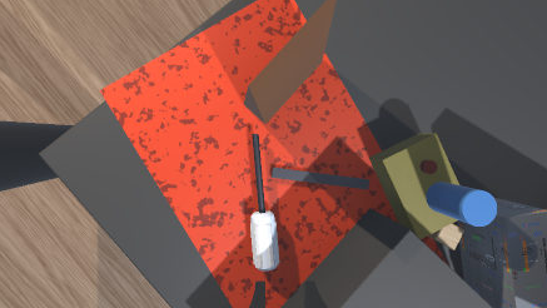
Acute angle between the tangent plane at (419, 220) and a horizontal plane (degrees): 1
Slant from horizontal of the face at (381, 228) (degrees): 90
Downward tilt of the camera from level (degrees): 84
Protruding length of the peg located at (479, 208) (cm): 6
